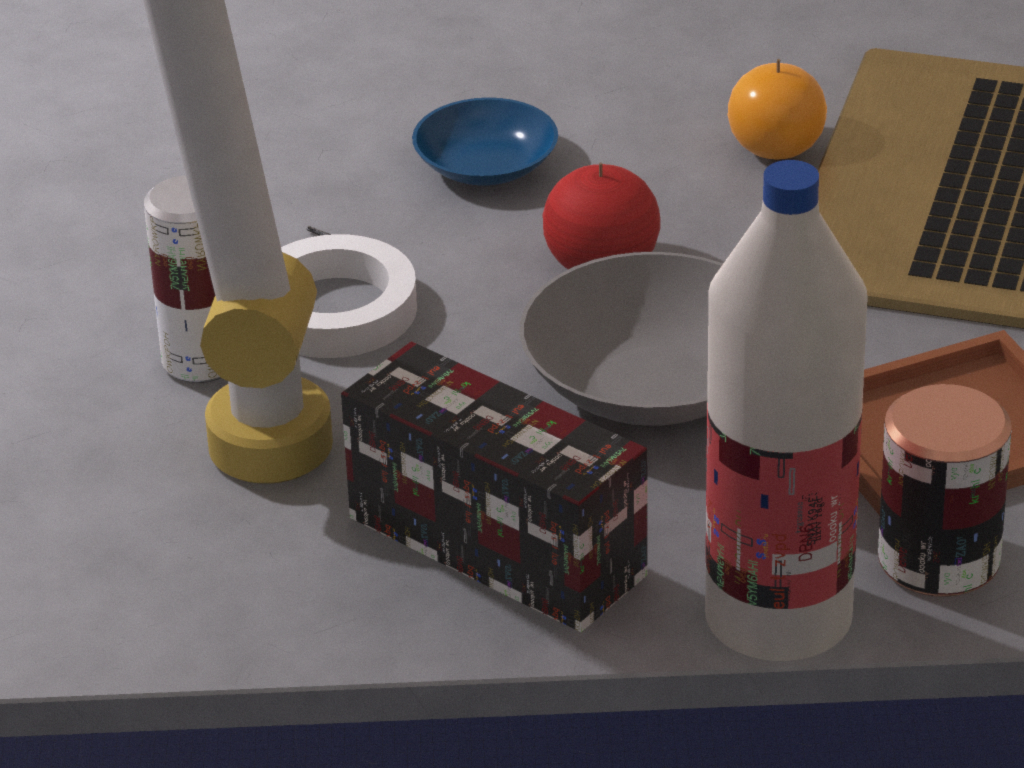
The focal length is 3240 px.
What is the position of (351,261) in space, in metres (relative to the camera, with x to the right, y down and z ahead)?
(-0.110, -0.084, 2.225)

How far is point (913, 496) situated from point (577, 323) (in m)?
0.330

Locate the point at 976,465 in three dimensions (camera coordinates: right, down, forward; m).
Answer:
(0.270, 0.047, 1.886)

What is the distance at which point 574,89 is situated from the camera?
2.426 m

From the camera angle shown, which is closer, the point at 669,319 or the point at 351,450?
the point at 351,450

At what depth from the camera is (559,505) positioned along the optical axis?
6.176ft

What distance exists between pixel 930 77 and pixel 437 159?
0.375 metres

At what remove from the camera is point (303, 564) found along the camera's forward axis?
198.8 cm

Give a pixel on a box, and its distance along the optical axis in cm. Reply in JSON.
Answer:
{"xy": [497, 484], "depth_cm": 191.0}

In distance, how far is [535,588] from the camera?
193.6 centimetres

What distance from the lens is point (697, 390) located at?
2113 mm

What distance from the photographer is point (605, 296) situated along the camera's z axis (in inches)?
85.19

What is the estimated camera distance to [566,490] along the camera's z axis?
1.881 metres

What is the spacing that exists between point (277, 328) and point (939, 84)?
64.5 cm

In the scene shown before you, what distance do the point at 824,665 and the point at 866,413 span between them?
0.797 ft

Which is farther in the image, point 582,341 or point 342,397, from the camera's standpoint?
point 582,341

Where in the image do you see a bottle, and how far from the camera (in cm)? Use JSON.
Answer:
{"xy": [784, 429], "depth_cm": 180.3}

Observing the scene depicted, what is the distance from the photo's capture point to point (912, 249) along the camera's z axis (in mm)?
2223

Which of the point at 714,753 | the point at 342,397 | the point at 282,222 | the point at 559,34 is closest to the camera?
the point at 342,397
